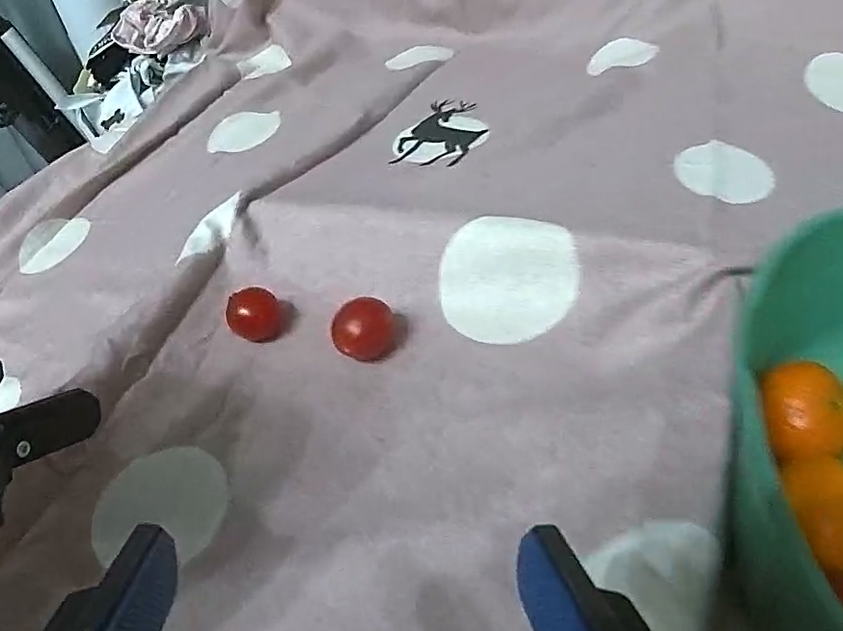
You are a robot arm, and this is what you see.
**Question:** If you covered the half of the photo that does show the orange fruit located at column 808, row 407, which half would stay visible, right or left? Answer in JSON.
**Answer:** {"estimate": "left"}

**Question:** If the tomato located at column 363, row 329 were exchanged with the orange fruit located at column 808, row 407, would the tomato located at column 363, row 329 have to travel leftward in the camera's view? Answer in JSON.
**Answer:** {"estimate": "no"}

**Question:** Would an on-camera flash light the tomato located at column 363, row 329 less strongly than the orange fruit located at column 808, row 407? Answer in JSON.
**Answer:** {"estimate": "yes"}

